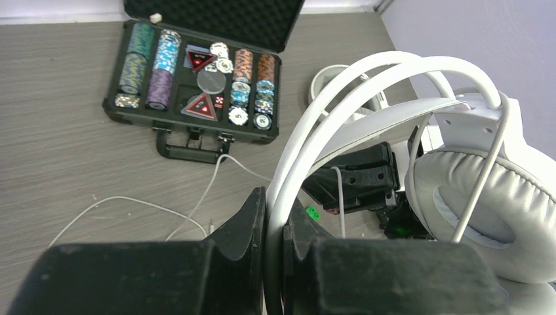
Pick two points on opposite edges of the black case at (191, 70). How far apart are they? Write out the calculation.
Physical span ~ 32.4 cm
Endpoints: (118, 56), (279, 87)
Span in pixels = sqrt((279 - 118)**2 + (87 - 56)**2) = 164 px
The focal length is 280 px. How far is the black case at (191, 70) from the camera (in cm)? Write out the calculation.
Depth = focal length * physical span / span in pixels = 280 * 32.4 / 164 = 55.3 cm
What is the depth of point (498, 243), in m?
0.181
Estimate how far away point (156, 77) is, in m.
0.532
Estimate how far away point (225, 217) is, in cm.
56.4
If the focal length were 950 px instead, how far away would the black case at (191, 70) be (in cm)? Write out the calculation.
Depth = focal length * physical span / span in pixels = 950 * 32.4 / 164 = 187.7 cm
